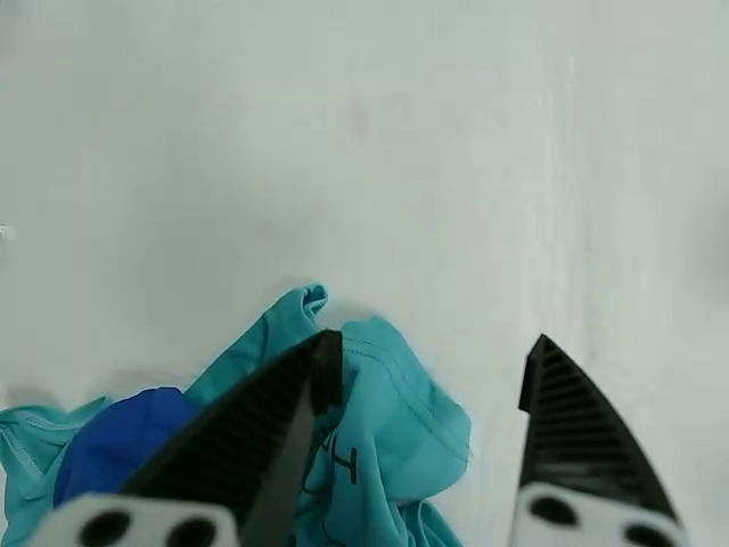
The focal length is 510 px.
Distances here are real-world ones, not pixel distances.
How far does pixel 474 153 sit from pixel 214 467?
227 millimetres

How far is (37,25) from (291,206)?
26.3 centimetres

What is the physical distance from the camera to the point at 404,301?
0.915ft

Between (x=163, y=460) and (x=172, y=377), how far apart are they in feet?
0.827

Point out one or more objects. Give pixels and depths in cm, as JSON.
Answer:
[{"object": "blue shirt", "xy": [114, 443], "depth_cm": 26.8}, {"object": "crumpled teal shirt", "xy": [393, 427], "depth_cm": 24.0}]

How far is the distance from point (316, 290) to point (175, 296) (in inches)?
3.95

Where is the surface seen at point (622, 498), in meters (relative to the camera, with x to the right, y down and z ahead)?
(0.038, 0.033, 0.077)

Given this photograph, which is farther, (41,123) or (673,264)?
(41,123)

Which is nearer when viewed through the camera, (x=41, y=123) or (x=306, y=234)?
(x=306, y=234)

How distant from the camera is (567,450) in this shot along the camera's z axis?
0.088 meters

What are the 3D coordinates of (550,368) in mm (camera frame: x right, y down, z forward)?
(40, 21, 112)

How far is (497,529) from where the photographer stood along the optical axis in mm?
257

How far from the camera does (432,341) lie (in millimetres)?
273

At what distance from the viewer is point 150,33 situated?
0.349 meters

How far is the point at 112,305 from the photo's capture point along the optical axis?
1.120 feet

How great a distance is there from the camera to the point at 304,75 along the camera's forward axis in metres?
0.310

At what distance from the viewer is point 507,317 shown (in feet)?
0.860

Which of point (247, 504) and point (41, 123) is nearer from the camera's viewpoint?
point (247, 504)
